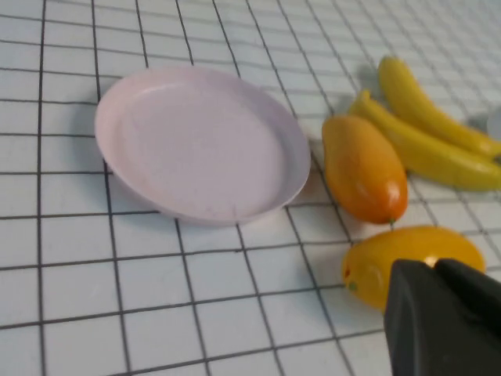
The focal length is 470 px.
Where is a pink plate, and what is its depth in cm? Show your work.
Location: (200, 141)
Edges: (94, 124), (309, 167)
Span in pixels = sqrt((309 - 94)^2 + (167 - 124)^2) = 219 px
Physical span: about 17.6 cm
Depth = focal length * physical span / span in pixels = 470 * 17.6 / 219 = 37.8 cm
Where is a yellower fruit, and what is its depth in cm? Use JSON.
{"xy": [407, 254], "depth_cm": 31.8}
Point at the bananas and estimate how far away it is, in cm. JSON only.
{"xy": [423, 150], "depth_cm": 43.3}
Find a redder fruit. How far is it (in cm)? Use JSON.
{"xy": [364, 168], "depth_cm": 36.5}
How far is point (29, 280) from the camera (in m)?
0.30
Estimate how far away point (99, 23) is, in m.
0.47
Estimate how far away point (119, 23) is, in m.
0.48
